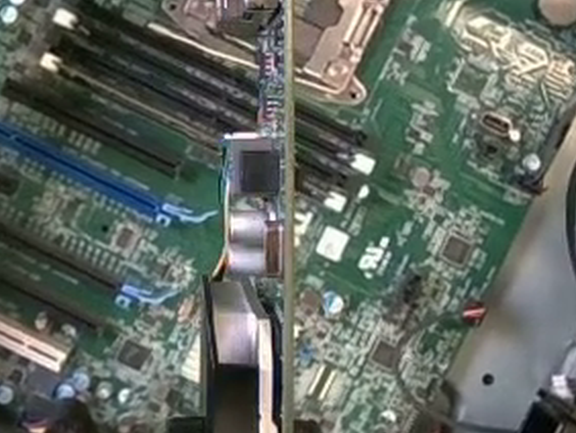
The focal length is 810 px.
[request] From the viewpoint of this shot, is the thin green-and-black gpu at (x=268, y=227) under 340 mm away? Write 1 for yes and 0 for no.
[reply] 1
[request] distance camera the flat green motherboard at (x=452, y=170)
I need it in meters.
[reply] 0.384 m
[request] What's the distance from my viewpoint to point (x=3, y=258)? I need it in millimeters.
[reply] 361 mm
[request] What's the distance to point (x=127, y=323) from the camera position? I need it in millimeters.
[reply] 371 mm
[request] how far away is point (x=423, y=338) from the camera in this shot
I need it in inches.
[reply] 15.3 in
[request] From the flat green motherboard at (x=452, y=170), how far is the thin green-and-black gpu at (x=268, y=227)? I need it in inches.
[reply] 9.9 in
